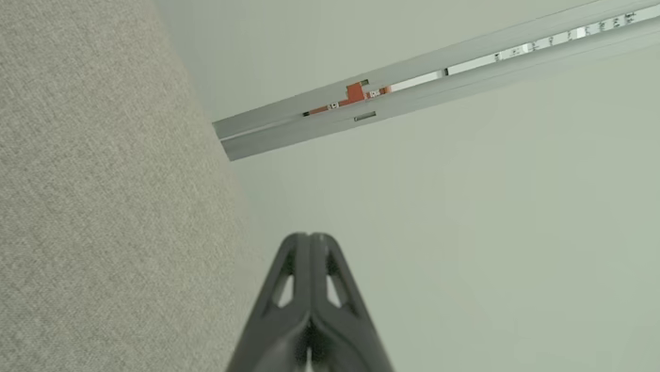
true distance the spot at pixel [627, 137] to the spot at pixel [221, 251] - 27.5 in
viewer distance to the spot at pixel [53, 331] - 7.2 in
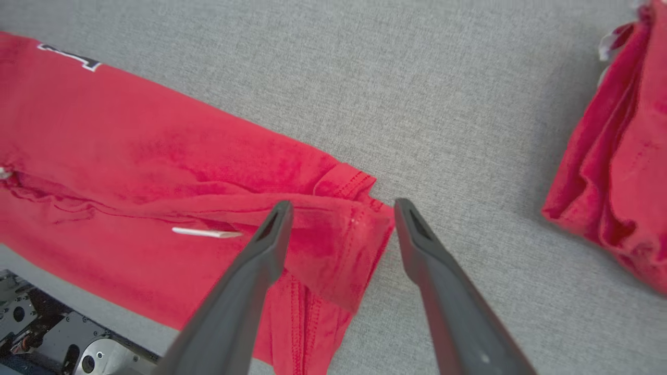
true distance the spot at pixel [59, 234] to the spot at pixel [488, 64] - 12.5 in
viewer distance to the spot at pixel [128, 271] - 6.7 in
